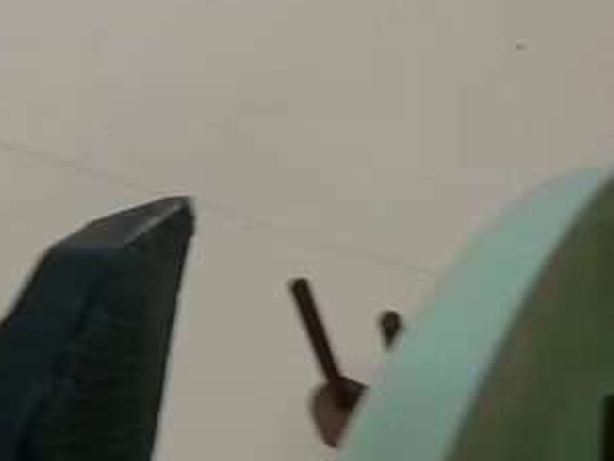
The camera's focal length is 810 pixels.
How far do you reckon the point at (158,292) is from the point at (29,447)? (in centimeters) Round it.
3 cm.
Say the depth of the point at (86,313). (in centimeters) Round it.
7 cm.
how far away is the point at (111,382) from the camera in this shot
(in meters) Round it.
0.08 m.
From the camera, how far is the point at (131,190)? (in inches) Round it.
19 in.
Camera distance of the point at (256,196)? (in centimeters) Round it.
45 cm.
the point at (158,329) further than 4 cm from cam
Yes.
